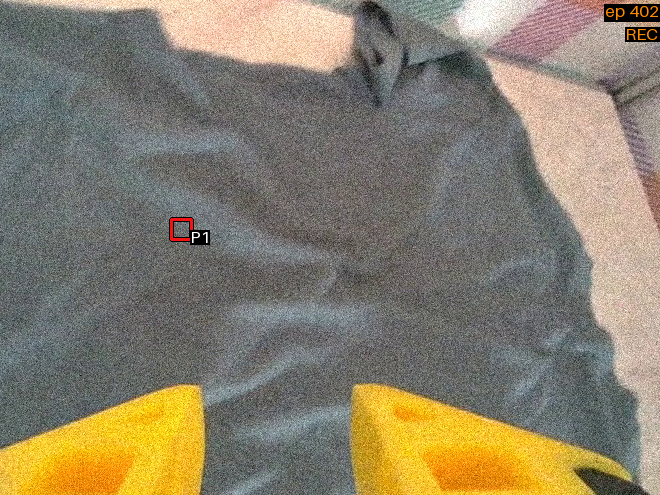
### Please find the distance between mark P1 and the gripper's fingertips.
29.3cm.

